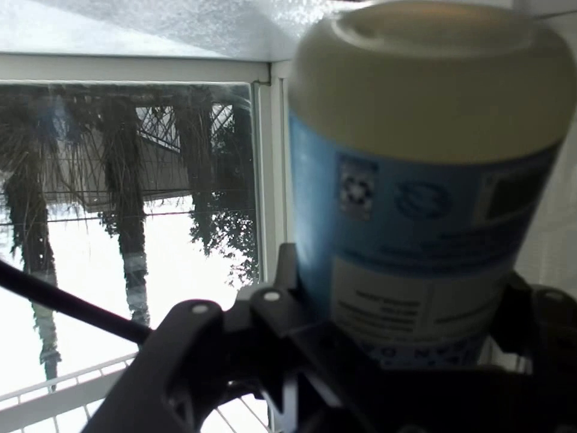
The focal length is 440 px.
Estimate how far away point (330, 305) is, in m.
0.117
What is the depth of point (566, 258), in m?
0.302
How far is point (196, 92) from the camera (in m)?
0.524
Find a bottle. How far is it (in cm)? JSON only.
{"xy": [432, 91], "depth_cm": 8.6}
